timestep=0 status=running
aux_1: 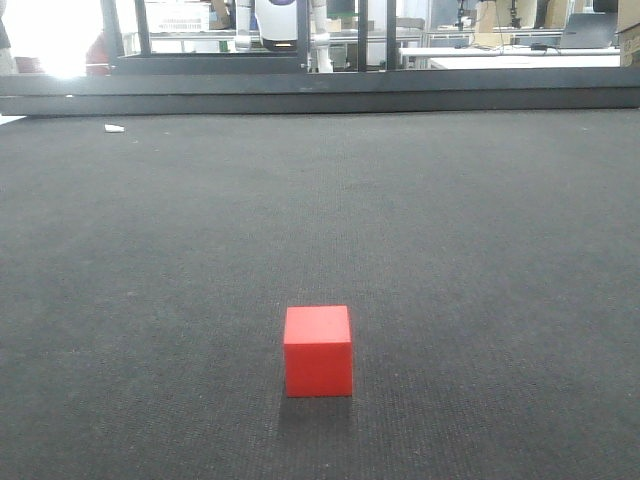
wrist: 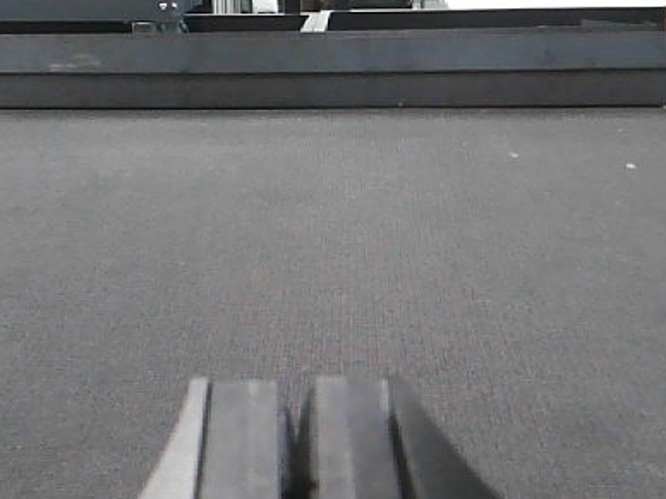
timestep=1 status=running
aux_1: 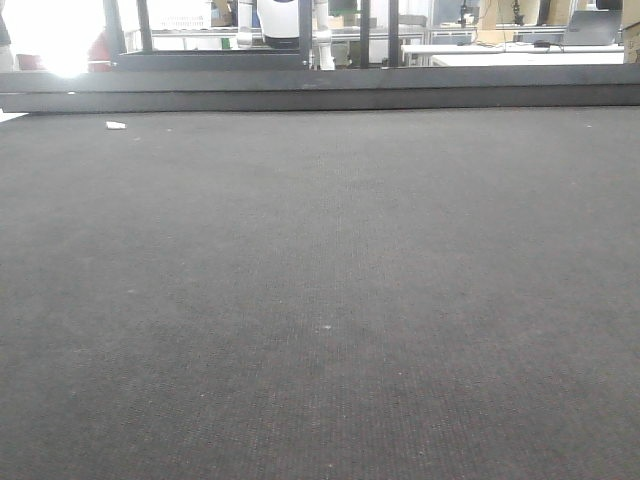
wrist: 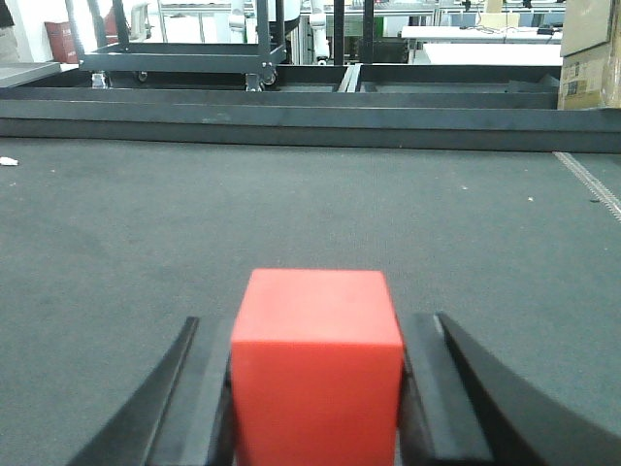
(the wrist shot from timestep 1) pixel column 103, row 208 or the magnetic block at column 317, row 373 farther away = Pixel column 103, row 208.
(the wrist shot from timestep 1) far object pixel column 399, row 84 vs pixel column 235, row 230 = Pixel column 399, row 84.
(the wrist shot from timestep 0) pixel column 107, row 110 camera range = 90.8 cm.
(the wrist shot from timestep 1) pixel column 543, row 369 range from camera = 41.3 cm.
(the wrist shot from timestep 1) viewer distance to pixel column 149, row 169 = 83.7 cm.
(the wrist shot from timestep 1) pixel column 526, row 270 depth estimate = 54.5 cm.
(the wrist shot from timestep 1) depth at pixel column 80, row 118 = 95.6 cm.
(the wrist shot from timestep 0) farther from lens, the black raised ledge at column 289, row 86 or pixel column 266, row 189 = The black raised ledge at column 289, row 86.
